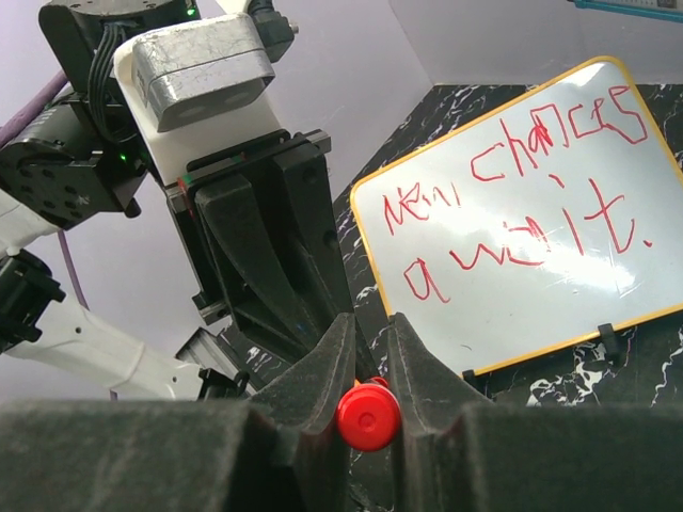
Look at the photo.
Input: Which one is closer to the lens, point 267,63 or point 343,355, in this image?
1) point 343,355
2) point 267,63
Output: 1
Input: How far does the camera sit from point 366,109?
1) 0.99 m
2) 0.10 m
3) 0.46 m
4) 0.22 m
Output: 1
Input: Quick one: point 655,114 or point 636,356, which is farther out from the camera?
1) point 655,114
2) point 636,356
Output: 1
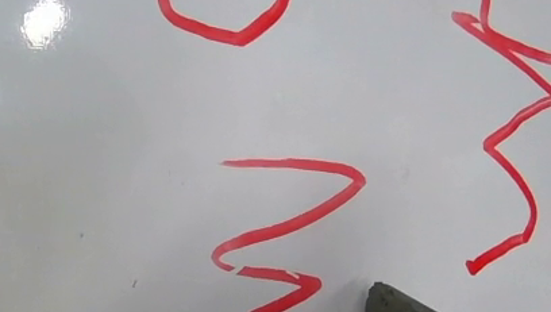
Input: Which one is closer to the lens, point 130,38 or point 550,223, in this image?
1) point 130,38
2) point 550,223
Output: 1
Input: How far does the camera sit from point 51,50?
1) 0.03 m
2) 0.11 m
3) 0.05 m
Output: 2
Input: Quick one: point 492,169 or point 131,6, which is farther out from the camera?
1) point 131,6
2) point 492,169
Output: 2
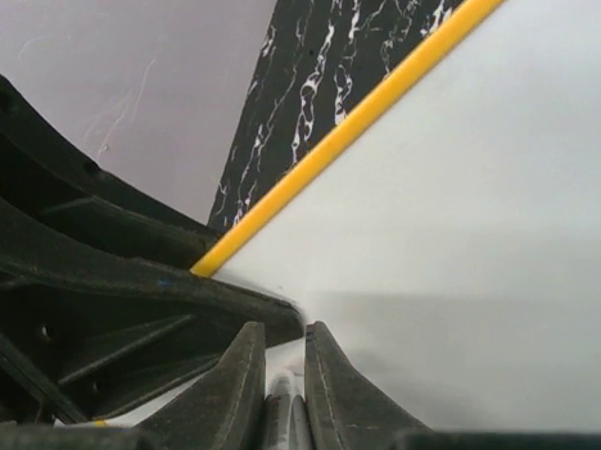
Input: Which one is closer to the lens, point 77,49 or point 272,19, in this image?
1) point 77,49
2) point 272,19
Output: 1
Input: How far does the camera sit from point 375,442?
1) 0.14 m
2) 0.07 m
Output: 2
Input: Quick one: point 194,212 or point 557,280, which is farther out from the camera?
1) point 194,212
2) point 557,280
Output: 1
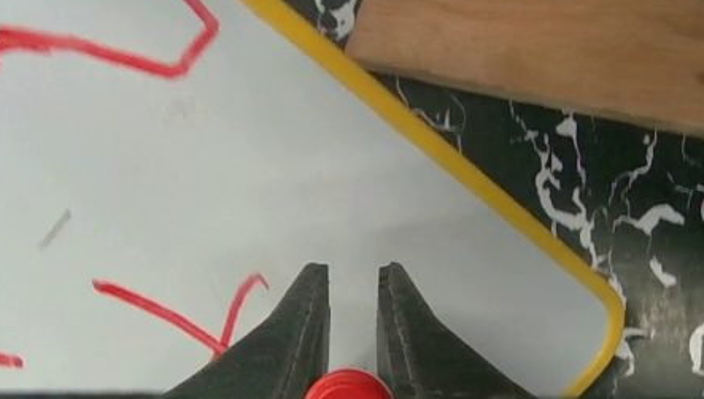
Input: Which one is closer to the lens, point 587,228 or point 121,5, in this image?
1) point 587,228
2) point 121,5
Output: 2
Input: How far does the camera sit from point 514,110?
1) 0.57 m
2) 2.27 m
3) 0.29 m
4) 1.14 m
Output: 3
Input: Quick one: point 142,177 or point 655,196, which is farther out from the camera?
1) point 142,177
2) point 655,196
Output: 2
